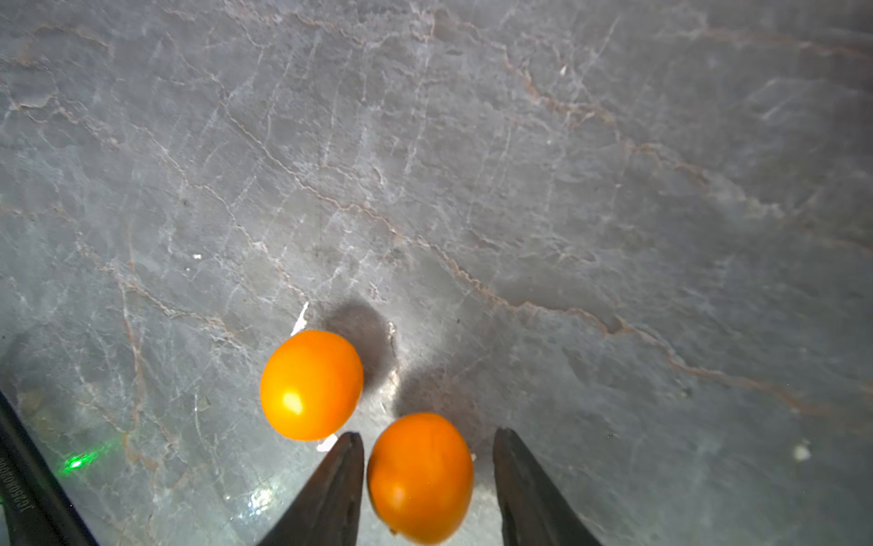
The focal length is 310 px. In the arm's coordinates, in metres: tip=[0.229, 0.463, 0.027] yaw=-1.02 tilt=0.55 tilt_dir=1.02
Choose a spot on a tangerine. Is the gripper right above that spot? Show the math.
Tangerine: at (419, 478)
Where the gripper would land: (429, 446)
Gap right in the picture ~ 0.000 m
Gap up in the picture ~ -0.001 m
Picture right, in the arm's axes = (cos(yaw), sin(yaw)) = (cos(-1.02), sin(-1.02)) = (0.523, -0.852)
Picture up, in the arm's axes = (-sin(yaw), cos(yaw)) = (0.852, 0.523)
Move = gap right * picture right + gap up * picture up = 0.000 * (0.523, -0.852) + (-0.001) * (0.852, 0.523) = (-0.001, -0.001) m
Goal = tip + move = (0.229, 0.463) + (-0.001, -0.001) = (0.228, 0.462) m
Length of the move = sqrt((-0.001)**2 + (-0.001)**2) = 0.001 m
Lined up (within 0.02 m)? 0.001 < 0.02, so yes
